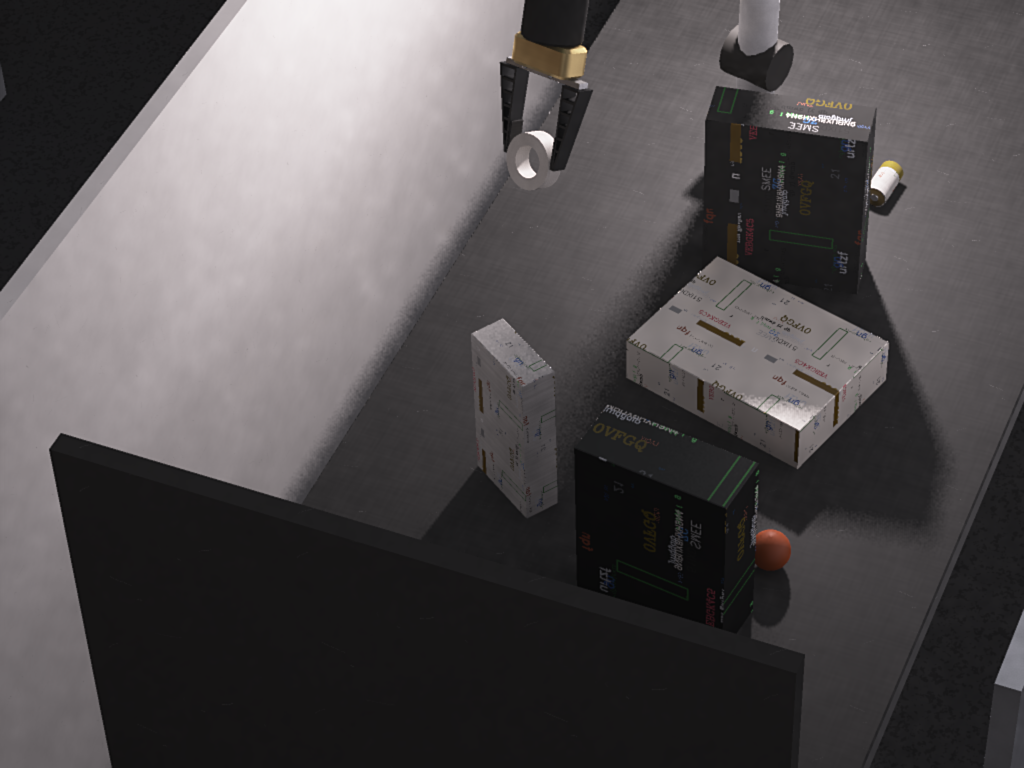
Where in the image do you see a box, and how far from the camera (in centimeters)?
[665,520], 276.8 centimeters

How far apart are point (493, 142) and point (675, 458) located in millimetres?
1339

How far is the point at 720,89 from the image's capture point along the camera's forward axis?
3.115 meters

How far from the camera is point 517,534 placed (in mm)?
2972

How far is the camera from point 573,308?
3.197 meters

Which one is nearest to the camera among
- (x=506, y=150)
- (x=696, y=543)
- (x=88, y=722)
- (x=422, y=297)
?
(x=696, y=543)

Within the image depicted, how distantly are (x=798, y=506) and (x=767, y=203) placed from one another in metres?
0.344

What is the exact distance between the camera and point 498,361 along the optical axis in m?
2.880

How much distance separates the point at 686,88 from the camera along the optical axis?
11.313ft

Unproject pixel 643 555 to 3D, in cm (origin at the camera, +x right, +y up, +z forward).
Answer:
(12.2, -16.0, 281.9)

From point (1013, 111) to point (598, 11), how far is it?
1.299 m

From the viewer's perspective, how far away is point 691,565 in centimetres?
279.0

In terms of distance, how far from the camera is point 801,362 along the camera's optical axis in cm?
305.1

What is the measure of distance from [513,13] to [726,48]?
750 millimetres

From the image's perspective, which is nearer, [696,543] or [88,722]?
[696,543]

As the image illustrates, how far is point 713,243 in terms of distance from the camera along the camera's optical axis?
319.8 centimetres

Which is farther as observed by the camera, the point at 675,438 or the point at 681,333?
the point at 681,333

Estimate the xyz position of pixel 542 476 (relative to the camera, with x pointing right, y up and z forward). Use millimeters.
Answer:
(30, -90, 2958)
